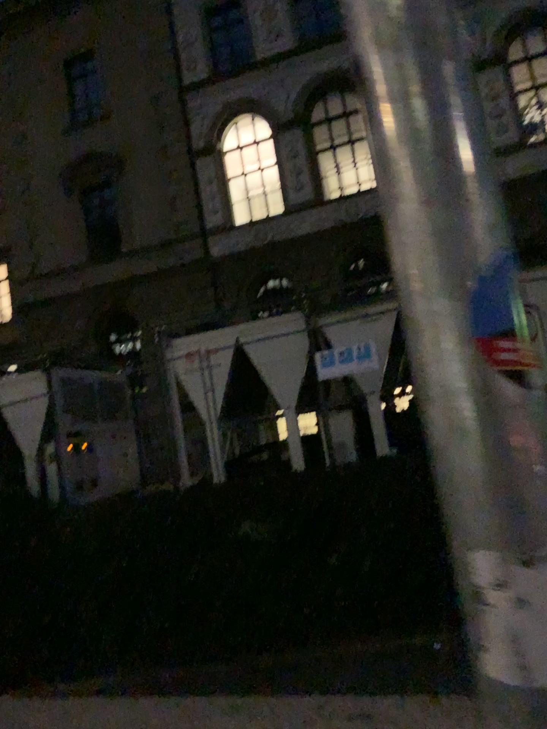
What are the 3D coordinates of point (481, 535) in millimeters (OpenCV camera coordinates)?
(120, 103, 349)

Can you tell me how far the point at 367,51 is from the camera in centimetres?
41

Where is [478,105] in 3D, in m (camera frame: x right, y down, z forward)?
(0.13, -0.16, 0.38)

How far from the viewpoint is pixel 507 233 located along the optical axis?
370mm

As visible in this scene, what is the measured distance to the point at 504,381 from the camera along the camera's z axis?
350 mm

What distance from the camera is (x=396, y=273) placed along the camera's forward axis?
1.31 ft

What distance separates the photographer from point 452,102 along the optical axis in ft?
1.24

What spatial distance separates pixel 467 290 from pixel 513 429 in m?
0.08

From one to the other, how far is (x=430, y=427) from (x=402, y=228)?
127 millimetres

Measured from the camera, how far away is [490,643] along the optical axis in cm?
35

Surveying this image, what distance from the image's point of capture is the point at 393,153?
383 mm

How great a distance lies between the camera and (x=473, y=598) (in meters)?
0.36

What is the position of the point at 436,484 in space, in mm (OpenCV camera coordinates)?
(105, 82, 391)

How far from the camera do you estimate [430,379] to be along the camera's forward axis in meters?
0.38
